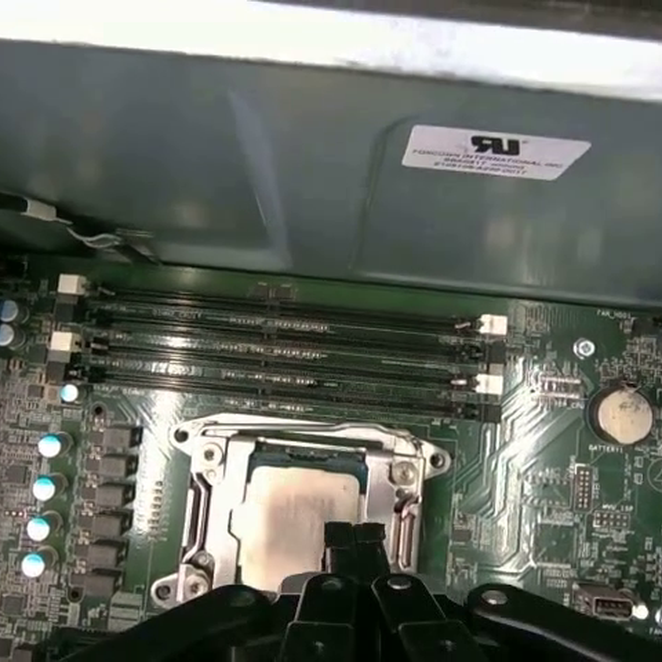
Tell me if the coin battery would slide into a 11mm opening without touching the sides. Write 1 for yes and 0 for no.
0
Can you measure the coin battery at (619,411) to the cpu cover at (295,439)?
around 118mm
